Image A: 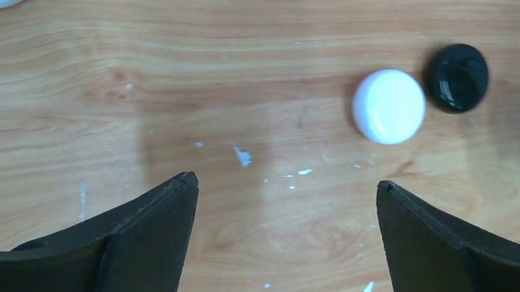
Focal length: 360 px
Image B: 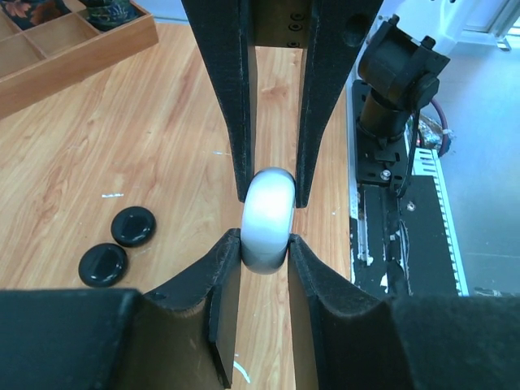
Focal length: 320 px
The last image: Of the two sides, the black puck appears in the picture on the left.
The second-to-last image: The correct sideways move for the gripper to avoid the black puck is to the left.
